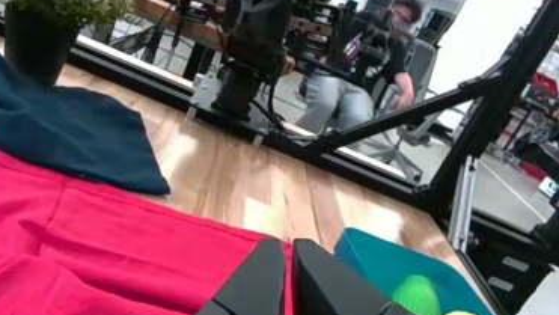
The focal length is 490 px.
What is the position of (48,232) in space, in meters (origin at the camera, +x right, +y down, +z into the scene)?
(-0.166, 0.054, 0.339)

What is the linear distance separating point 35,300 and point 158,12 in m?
1.480

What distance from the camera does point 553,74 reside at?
477.4 centimetres

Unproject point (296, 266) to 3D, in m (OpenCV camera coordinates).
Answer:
(0.003, 0.021, 0.093)

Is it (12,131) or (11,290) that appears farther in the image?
(12,131)

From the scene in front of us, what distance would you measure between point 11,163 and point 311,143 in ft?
1.516

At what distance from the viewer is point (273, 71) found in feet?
2.374

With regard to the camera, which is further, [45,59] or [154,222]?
[45,59]

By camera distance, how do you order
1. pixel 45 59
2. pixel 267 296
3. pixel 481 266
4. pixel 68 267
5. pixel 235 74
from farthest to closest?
pixel 481 266 → pixel 235 74 → pixel 45 59 → pixel 68 267 → pixel 267 296

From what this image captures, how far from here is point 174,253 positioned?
15.62 inches

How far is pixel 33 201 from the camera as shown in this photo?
1.215 feet

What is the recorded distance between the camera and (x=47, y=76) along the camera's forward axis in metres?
0.596

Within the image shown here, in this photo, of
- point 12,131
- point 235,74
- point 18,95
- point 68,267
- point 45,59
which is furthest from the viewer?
point 235,74

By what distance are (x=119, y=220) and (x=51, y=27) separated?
27.8 centimetres

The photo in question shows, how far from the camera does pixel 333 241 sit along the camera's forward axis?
55.9cm

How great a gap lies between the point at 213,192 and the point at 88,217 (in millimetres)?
173

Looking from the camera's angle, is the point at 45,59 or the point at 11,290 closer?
the point at 11,290

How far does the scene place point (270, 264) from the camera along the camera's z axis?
90mm

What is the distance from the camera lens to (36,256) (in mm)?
301

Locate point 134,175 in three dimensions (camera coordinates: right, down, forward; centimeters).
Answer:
(-14.5, 1.8, 48.0)

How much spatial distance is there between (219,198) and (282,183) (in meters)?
0.139

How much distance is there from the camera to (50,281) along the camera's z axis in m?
0.289

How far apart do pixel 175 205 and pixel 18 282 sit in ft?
0.666
